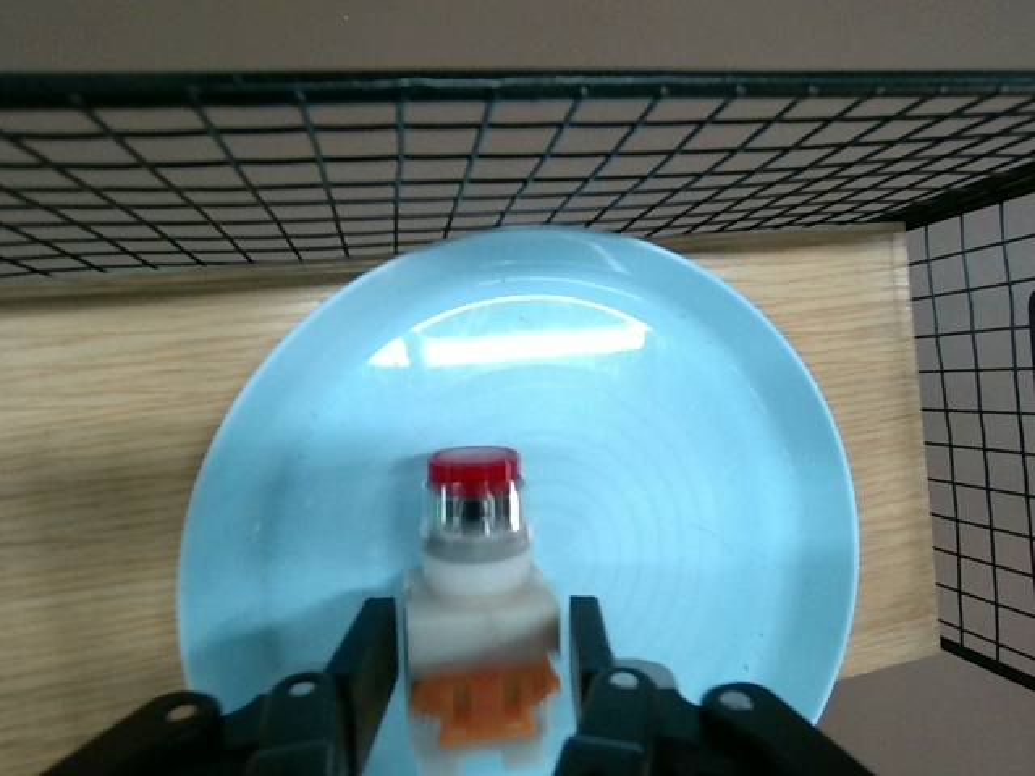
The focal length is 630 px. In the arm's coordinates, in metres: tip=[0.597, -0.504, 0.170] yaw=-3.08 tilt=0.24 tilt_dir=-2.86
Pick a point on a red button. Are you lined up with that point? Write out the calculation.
Red button: pixel (474, 558)
Going straight down, the gripper lands at: (483, 631)
Offset right in the image ≈ -0.003 m
Offset up in the image ≈ 0.020 m
Image right, in the arm's axes = (cos(yaw), sin(yaw)) = (cos(-3.08), sin(-3.08)) = (-0.998, -0.062)
Image up, in the arm's axes = (-sin(yaw), cos(yaw)) = (0.062, -0.998)
Move = offset right × image right + offset up × image up = -0.003 × (-0.998, -0.062) + 0.020 × (0.062, -0.998) = (0.004, -0.020) m
New position = tip + move = (0.597, -0.504) + (0.004, -0.020) = (0.601, -0.524) m
Length of the move = √(0.004² + (-0.020)²) = 0.02040 m
Lined up (within 0.02 m)? 0.02040 ≥ 0.02, so no
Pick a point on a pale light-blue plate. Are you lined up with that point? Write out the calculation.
Pale light-blue plate: pixel (680, 437)
Going straight down, the gripper lands at: (483, 631)
Offset right in the image ≈ 0.079 m
Offset up in the image ≈ 0.043 m
Image right, in the arm's axes = (cos(yaw), sin(yaw)) = (cos(-3.08), sin(-3.08)) = (-0.998, -0.062)
Image up, in the arm's axes = (-sin(yaw), cos(yaw)) = (0.062, -0.998)
Move = offset right × image right + offset up × image up = 0.079 × (-0.998, -0.062) + 0.043 × (0.062, -0.998) = (-0.076, -0.048) m
New position = tip + move = (0.597, -0.504) + (-0.076, -0.048) = (0.521, -0.552) m
Length of the move = √((-0.076)² + (-0.048)²) = 0.090 m
Lined up (within 0.02 m)? 0.090 ≥ 0.02, so no
